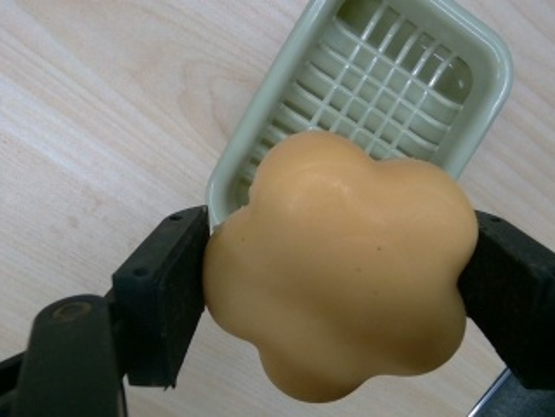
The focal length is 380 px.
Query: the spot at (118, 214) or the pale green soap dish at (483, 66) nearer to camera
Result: Of the spot at (118, 214) and the pale green soap dish at (483, 66), nearest the camera position is the pale green soap dish at (483, 66).
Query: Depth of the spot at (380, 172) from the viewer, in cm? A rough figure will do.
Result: The range from the camera to the spot at (380, 172) is 8 cm.
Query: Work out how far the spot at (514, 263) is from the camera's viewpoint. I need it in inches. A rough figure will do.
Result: The camera sees the spot at (514, 263) at a depth of 3 in.
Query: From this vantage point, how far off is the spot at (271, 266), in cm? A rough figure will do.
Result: Seen from the camera, the spot at (271, 266) lies at a depth of 8 cm.
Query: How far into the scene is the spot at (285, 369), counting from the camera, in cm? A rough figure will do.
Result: The spot at (285, 369) lies at roughly 8 cm from the camera.
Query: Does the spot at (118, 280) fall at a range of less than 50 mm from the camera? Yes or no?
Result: No.
